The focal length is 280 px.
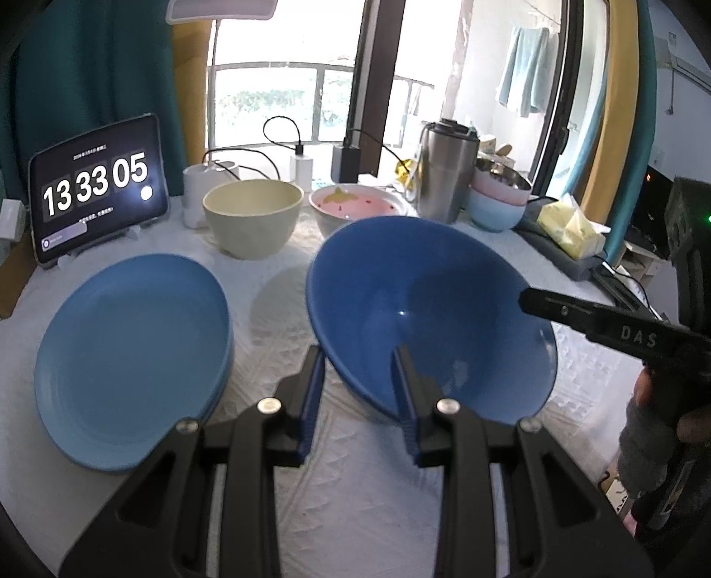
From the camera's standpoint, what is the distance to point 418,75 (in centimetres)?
175.1

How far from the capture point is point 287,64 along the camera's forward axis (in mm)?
1390

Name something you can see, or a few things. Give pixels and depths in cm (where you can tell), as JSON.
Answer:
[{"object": "tablet clock", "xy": [99, 188]}, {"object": "cream bowl", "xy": [253, 219], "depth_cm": 25.3}, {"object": "dark blue bowl", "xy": [430, 310], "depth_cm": 21.9}, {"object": "pink-lined bowl", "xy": [353, 206], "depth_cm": 37.6}]

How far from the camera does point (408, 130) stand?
2082mm

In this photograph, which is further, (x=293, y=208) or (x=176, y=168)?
(x=176, y=168)

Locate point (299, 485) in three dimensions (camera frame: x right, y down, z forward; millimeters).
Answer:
(-34, 120, 136)

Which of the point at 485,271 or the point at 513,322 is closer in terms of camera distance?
the point at 513,322

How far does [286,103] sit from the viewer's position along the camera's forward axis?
5.241ft

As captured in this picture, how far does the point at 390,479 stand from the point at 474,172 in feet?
1.403

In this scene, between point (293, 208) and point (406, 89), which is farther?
point (406, 89)

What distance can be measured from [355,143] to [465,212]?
0.293 m

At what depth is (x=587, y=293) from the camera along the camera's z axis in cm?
33.1

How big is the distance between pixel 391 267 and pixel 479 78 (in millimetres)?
2545

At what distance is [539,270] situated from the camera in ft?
1.190

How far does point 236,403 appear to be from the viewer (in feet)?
0.564

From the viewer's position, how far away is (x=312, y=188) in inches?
16.97

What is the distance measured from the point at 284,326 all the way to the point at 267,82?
6.363ft

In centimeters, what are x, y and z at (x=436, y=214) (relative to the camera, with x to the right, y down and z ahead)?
(13.2, -12.1, 42.3)
